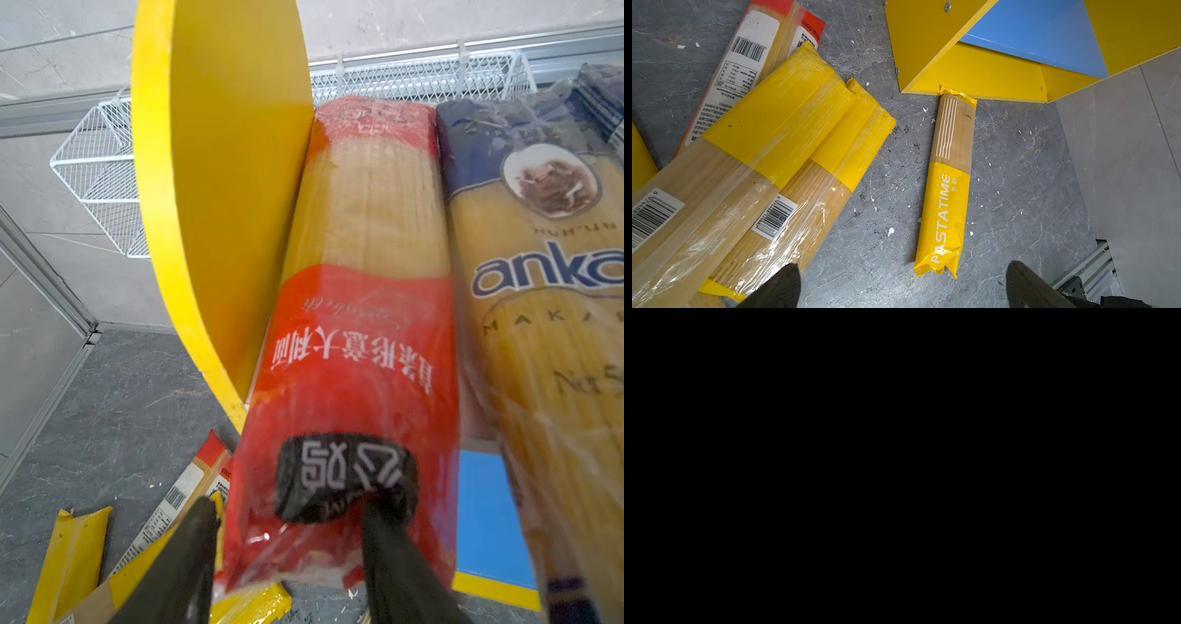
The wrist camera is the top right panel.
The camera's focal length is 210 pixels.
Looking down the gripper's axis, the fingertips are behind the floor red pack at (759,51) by 20.6 cm.
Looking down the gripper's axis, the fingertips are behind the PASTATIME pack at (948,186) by 22.2 cm.
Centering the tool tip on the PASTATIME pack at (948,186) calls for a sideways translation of 7.6 cm right.
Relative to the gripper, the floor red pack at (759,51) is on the left.
